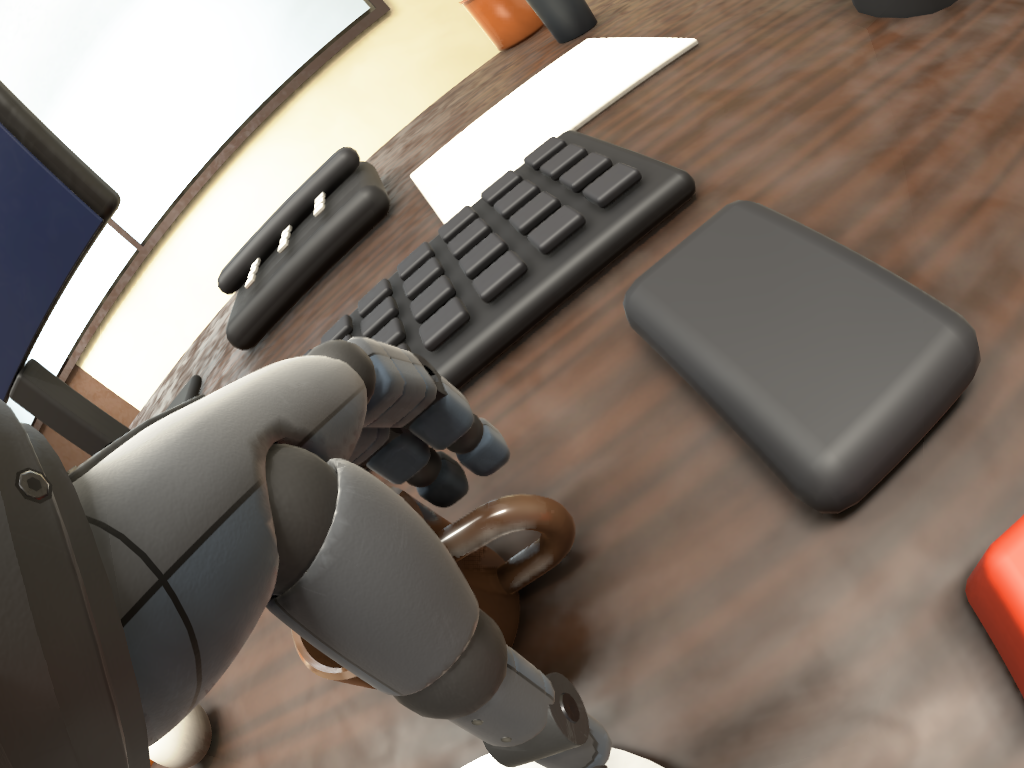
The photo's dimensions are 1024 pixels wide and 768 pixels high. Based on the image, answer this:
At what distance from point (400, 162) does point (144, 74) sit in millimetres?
1445

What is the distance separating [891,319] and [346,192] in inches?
22.25

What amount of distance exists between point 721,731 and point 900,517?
0.080 metres

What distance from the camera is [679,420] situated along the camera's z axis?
0.621 feet

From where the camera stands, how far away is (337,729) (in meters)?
0.191

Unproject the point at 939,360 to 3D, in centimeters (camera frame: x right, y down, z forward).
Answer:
(11.9, -0.7, 11.3)

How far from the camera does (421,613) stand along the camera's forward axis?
7.2 centimetres

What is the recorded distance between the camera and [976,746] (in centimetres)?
7.1

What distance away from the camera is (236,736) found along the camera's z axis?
0.222m

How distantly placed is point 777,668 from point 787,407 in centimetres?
7.5

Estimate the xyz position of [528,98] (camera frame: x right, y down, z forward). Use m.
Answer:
(0.018, -0.303, 0.502)

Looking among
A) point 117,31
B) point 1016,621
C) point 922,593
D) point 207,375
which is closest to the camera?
point 1016,621

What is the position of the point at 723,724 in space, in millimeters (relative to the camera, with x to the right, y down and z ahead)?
(60, 96, 118)

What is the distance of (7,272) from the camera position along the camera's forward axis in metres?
0.397

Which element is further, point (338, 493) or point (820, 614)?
point (820, 614)

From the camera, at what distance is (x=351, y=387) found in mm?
99

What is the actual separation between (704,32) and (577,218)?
0.305m

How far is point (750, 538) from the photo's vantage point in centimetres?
14.8

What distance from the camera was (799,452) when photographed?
12.8 cm

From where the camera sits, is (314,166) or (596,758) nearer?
(596,758)

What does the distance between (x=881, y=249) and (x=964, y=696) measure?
0.165 metres

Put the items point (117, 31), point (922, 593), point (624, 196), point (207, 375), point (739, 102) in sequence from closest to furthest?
point (922, 593) → point (624, 196) → point (739, 102) → point (207, 375) → point (117, 31)

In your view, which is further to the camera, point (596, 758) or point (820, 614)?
point (820, 614)
